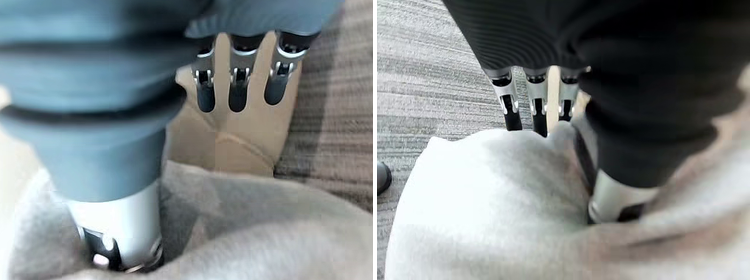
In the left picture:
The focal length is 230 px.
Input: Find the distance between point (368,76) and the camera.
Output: 0.397 metres
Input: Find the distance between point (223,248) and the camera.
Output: 0.066 metres
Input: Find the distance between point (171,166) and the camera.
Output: 0.124 metres
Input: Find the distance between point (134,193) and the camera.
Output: 0.064 metres
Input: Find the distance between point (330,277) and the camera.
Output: 0.073 metres
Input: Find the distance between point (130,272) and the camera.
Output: 0.079 metres
